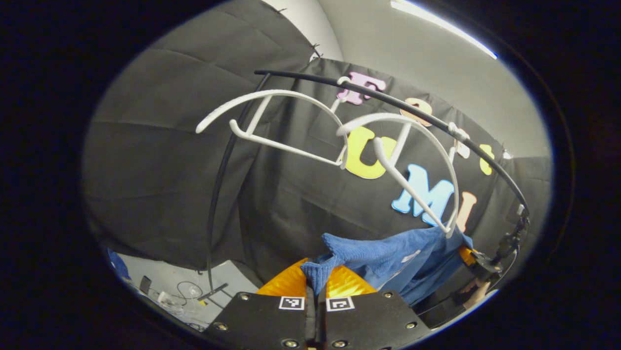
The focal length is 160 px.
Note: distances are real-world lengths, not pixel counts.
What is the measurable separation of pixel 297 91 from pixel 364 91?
0.951 meters

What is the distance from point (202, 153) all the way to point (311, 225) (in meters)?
0.767

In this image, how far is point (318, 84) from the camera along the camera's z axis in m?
1.017

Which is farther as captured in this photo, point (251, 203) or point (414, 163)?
point (251, 203)

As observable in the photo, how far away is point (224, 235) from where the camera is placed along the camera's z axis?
3.051ft

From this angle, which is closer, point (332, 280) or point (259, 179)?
point (332, 280)

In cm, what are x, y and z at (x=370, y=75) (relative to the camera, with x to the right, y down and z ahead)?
(47.7, -90.7, 95.6)

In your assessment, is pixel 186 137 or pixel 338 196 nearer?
pixel 186 137

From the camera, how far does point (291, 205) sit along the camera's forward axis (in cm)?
91.1

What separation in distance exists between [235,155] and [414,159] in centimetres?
108.5

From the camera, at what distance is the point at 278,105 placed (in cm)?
99.0

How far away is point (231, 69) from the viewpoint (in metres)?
0.599

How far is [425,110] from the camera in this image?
0.817 meters

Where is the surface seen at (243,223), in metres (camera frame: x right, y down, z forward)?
(-0.483, 0.394, 1.014)

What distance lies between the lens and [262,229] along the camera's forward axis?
0.957m

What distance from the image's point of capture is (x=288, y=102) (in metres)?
1.000

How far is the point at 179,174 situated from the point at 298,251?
85.7cm
